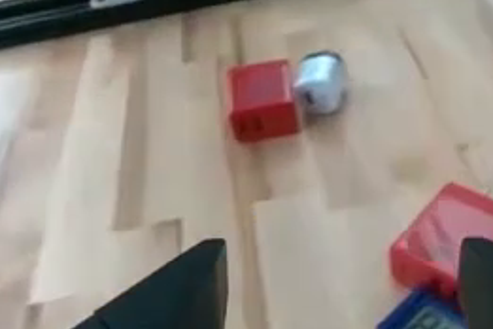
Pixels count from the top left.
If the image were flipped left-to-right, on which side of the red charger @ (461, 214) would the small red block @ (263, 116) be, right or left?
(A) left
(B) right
B
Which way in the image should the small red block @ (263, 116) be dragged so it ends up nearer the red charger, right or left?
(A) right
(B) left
A
